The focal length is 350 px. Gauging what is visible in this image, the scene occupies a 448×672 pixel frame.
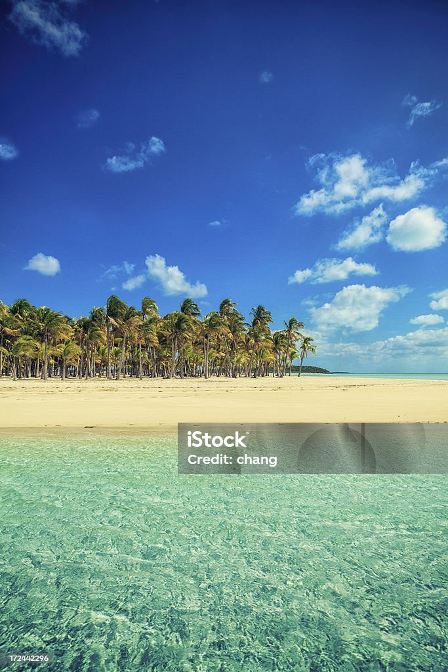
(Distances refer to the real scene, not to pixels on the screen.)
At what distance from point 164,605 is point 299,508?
319cm

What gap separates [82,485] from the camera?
730cm

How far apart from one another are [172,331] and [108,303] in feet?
46.6

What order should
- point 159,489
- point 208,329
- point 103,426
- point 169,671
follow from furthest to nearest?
point 208,329 > point 103,426 > point 159,489 > point 169,671

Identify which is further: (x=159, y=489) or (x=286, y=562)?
(x=159, y=489)

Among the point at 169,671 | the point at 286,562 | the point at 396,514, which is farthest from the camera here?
the point at 396,514

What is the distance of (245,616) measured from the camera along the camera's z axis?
3.58 m

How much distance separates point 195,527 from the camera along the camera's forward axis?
18.1ft

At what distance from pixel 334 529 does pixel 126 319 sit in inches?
2490

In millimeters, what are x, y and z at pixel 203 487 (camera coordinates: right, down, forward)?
(-425, 3162, 7359)

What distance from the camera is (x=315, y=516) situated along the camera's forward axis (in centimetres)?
592

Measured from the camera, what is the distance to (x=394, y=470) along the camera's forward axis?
848 cm

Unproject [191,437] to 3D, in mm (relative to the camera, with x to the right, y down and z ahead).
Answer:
(-1070, 3375, 11719)

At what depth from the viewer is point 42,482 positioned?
7.44m

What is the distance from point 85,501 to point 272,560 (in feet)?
12.2

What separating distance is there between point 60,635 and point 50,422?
1184cm

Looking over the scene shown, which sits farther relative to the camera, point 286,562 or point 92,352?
point 92,352

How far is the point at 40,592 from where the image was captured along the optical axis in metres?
3.91

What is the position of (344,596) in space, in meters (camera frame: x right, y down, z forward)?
(1.34, 2.88, 3.89)

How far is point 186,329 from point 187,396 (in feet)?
146

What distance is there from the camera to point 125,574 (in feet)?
14.1

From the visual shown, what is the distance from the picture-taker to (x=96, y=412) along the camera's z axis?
640 inches

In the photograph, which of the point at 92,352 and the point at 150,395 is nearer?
the point at 150,395
